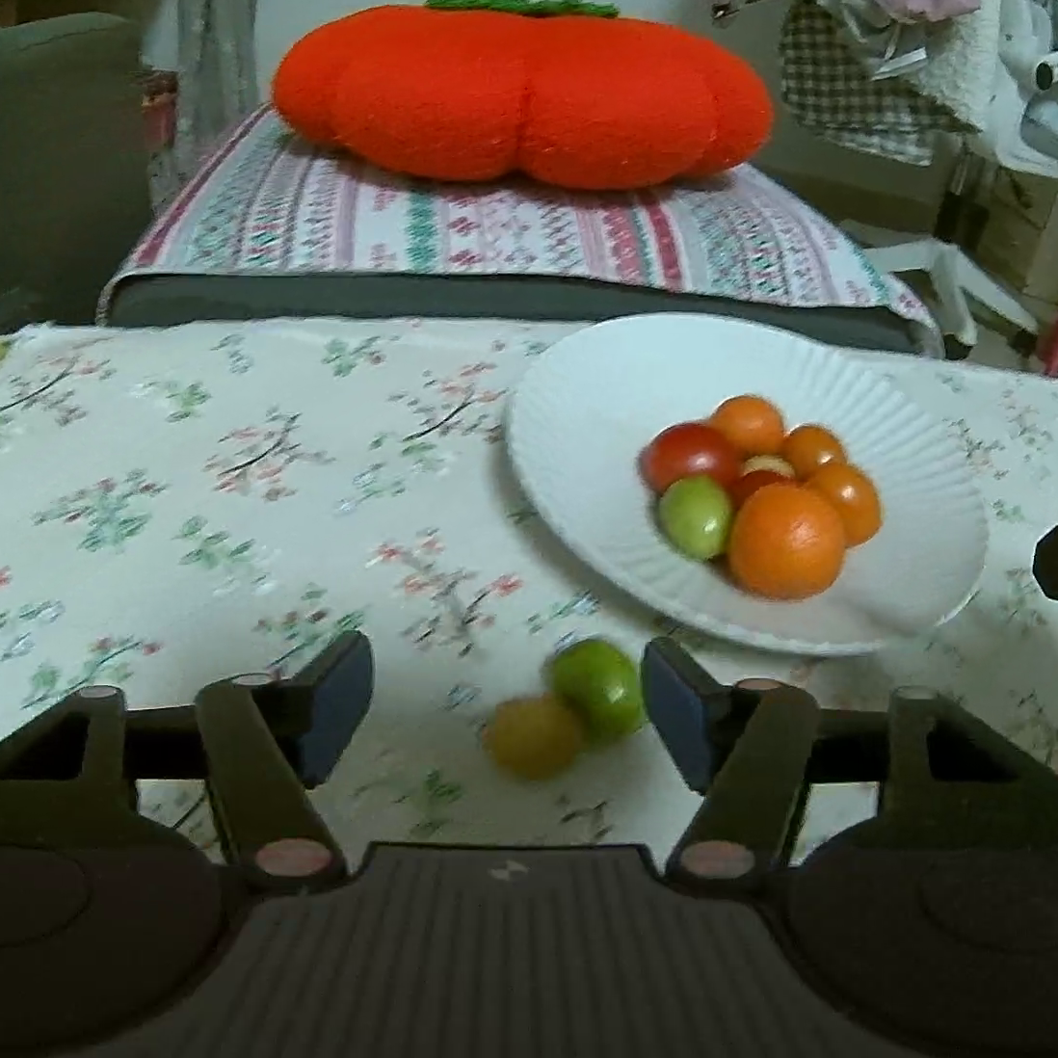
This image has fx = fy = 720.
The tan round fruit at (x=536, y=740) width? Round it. Approx. 3 cm
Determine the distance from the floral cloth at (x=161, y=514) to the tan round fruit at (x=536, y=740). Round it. Approx. 18 cm
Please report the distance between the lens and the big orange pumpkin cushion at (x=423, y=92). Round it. Approx. 37 cm
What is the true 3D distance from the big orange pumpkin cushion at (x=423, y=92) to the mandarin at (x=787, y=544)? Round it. Approx. 32 cm
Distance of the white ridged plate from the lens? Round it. Approx. 32 cm
